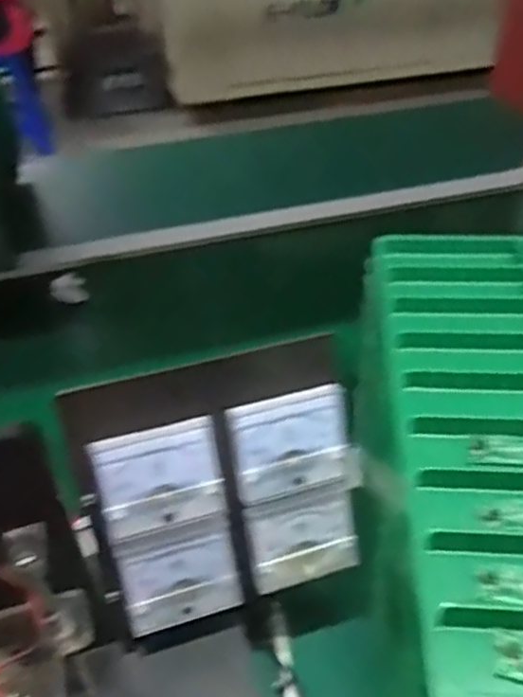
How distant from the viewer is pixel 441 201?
991mm

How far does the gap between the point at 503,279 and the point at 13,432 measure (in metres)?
0.388

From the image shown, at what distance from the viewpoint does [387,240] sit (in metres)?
0.549

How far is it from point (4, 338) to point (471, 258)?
21.05 inches

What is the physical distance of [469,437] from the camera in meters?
0.391

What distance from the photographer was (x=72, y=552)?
325 millimetres

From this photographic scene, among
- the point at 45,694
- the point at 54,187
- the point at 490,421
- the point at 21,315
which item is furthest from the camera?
the point at 54,187

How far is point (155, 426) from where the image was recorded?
13.57 inches

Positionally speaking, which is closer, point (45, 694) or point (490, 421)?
point (45, 694)

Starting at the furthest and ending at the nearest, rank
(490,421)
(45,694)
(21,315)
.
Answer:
1. (21,315)
2. (490,421)
3. (45,694)

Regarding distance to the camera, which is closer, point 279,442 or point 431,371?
point 279,442

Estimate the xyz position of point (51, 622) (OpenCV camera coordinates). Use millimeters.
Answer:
(-104, 136, 315)

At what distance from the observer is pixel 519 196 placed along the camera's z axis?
102.7 centimetres

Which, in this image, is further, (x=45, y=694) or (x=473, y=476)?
(x=473, y=476)

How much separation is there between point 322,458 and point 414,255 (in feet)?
0.757

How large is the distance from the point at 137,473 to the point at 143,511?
0.021 metres

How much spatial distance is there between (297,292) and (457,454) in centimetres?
56.9

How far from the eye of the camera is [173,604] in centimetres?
36.7

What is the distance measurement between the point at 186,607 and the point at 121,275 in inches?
19.92

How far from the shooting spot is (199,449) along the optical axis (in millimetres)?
354

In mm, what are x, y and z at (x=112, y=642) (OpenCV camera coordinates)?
(-91, 180, 389)

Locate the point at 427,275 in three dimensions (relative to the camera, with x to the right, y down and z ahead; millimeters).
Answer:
(131, -57, 512)

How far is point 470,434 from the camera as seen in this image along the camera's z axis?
39.2cm
